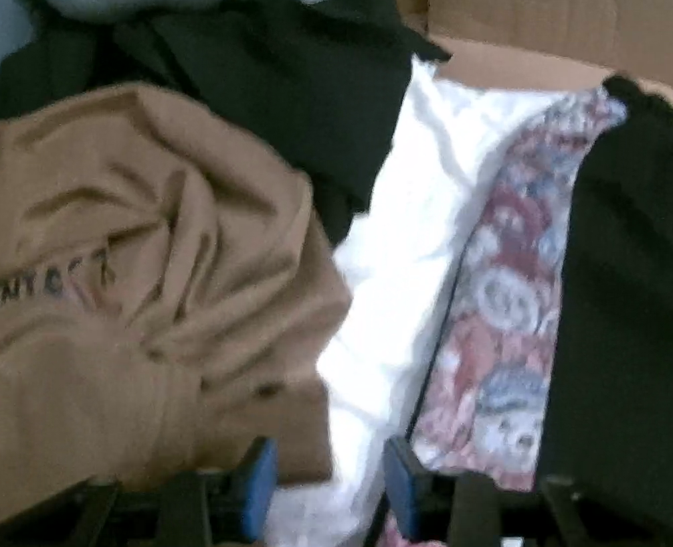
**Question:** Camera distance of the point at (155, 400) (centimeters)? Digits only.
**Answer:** 15.9

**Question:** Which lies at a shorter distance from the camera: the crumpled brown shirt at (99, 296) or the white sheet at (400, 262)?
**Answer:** crumpled brown shirt

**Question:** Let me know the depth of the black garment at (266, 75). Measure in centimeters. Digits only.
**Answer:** 25.6

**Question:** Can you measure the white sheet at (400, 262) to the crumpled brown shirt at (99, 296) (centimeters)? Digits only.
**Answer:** 14.3

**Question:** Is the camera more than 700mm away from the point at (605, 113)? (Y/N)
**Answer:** N

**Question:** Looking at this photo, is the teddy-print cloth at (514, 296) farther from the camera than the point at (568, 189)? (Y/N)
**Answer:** N

